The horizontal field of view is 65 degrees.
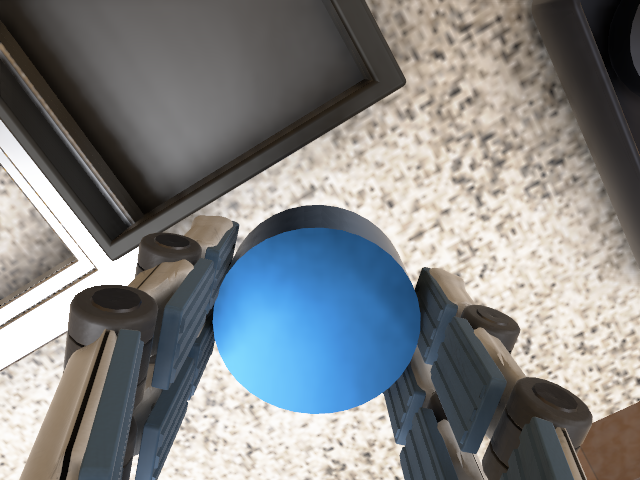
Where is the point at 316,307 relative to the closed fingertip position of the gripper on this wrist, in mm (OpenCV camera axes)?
(1, -10, -3)

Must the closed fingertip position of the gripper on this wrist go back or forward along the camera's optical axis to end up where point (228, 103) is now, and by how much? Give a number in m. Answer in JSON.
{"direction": "forward", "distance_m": 0.085}

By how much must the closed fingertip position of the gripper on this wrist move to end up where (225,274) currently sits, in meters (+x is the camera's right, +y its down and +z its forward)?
(-0.026, -0.019, 0.003)

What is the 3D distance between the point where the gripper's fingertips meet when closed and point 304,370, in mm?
11

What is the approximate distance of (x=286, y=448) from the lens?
0.322 meters

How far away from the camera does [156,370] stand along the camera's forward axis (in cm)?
10.0

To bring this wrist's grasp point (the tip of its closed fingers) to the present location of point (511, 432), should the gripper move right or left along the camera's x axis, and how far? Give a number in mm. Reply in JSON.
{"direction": "right", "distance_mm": 39}

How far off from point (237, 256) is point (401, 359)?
0.057 meters

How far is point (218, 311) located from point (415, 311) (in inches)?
2.22

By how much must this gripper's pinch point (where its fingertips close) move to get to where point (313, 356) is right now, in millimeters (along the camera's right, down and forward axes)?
(0, 5, 2)

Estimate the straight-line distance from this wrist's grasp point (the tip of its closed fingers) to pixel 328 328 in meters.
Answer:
0.005

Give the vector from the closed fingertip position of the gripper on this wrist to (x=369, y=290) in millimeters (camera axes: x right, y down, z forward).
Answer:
(16, -15, -4)

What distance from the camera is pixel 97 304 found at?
0.087 m

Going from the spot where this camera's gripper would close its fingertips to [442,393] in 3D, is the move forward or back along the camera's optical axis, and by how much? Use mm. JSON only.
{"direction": "back", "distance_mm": 25}

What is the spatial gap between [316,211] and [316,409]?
6.1cm

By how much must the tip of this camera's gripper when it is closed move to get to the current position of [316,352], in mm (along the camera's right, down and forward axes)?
(1, 4, 2)

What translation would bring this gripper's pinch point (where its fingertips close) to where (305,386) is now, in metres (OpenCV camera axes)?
(-0.003, 0.015, 0.005)

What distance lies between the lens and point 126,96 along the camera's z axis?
230 millimetres

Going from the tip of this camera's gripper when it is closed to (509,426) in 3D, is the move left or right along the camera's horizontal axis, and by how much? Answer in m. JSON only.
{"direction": "right", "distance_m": 0.039}

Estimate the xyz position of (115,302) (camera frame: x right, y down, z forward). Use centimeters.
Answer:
(-3.7, 1.1, 9.0)
